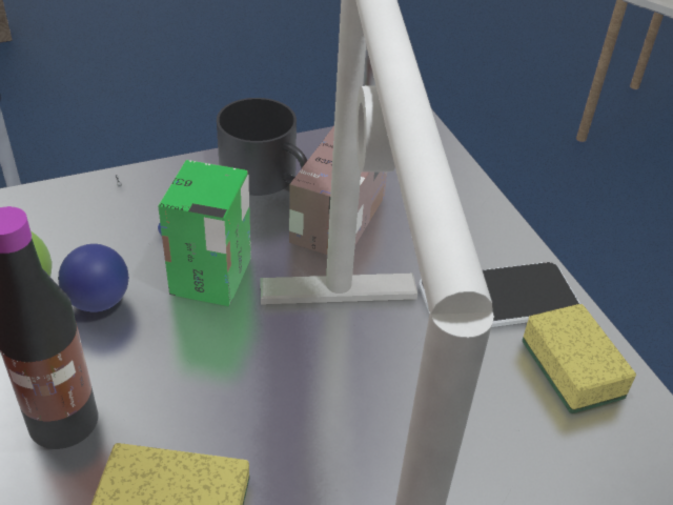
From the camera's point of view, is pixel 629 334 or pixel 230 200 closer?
pixel 230 200

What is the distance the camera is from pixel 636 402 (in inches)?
30.51

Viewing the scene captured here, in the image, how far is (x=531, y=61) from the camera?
106.75 inches

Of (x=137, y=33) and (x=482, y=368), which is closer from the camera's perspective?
(x=482, y=368)

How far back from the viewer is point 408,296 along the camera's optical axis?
2.799 feet

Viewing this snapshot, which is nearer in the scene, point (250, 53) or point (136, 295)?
point (136, 295)

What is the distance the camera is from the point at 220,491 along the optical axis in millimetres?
659

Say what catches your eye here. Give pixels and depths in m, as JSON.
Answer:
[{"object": "mug", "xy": [260, 156], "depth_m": 0.934}, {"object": "ball", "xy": [94, 277], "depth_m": 0.782}, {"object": "box", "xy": [206, 231], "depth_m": 0.776}]

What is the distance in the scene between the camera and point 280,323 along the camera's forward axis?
82.6cm

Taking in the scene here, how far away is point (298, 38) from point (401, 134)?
2.419 m

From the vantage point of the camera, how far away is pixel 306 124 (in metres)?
2.386

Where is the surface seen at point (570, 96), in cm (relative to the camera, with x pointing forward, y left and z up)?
(256.6, -72.1, 48.1)

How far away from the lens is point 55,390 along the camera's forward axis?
660mm

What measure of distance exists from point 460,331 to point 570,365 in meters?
0.452

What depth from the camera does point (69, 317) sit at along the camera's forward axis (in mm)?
637

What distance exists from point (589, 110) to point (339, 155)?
1.764 metres

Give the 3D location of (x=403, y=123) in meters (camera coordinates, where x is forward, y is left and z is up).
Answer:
(0.430, -0.035, 0.067)

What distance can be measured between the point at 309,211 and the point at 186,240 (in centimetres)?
14.4
